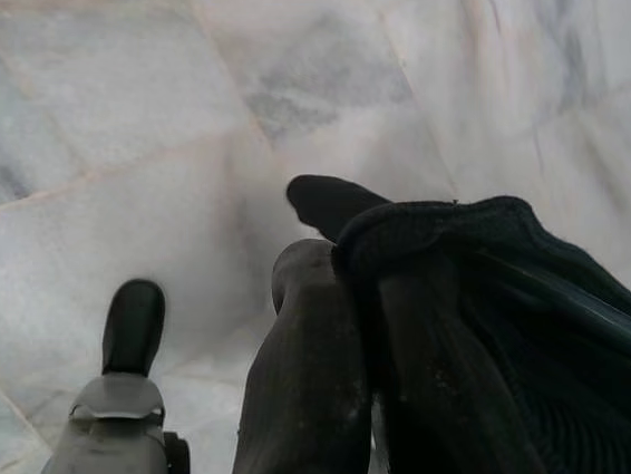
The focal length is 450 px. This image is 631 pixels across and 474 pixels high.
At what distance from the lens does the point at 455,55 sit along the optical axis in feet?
2.433

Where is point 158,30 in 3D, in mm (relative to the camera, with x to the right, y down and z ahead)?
(-209, -274, 597)

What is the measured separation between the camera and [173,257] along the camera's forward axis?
615 millimetres

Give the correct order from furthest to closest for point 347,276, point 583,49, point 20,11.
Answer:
point 583,49, point 20,11, point 347,276

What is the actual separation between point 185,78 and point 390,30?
0.324 m

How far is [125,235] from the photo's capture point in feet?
1.953

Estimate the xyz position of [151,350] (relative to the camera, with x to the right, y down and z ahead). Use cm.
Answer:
(-21.7, 15.0, 59.3)

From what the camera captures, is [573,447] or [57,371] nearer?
[573,447]

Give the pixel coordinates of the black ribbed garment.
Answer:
(485, 348)

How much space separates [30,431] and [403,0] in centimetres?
80.8

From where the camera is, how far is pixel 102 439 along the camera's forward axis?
0.286 metres

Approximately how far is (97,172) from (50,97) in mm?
107

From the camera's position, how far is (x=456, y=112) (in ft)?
2.459

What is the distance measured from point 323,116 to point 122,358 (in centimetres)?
43.4

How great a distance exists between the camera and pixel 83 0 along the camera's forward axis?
56.8cm

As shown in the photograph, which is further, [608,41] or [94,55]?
[608,41]

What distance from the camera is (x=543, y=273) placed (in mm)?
97

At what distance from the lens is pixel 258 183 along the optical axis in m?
0.657
